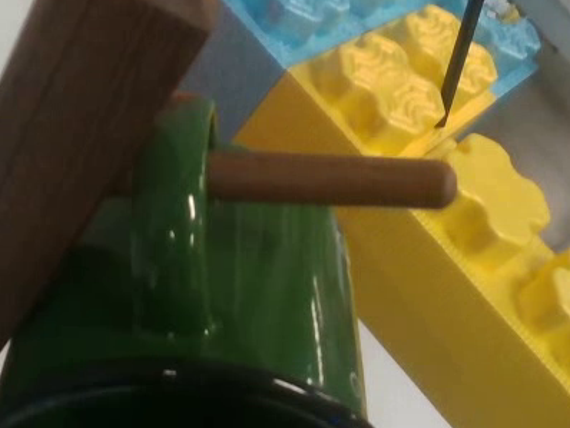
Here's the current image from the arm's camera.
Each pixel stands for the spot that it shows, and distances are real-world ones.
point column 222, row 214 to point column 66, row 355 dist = 4.1 cm.
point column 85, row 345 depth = 15.4 cm.
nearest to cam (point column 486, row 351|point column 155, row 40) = Point column 155, row 40.
